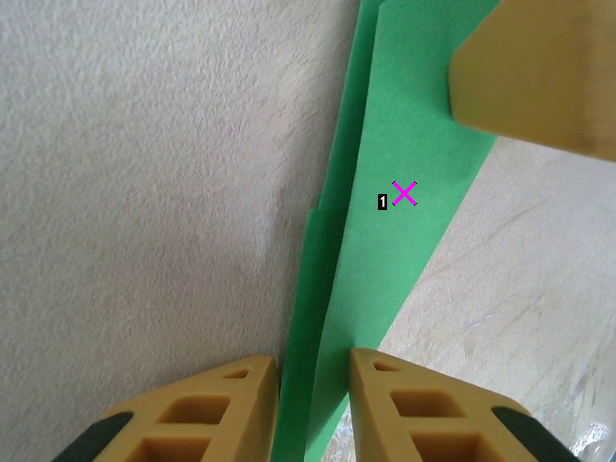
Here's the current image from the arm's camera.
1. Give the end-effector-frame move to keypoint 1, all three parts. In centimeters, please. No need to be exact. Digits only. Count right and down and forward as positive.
(2, -4, 2)
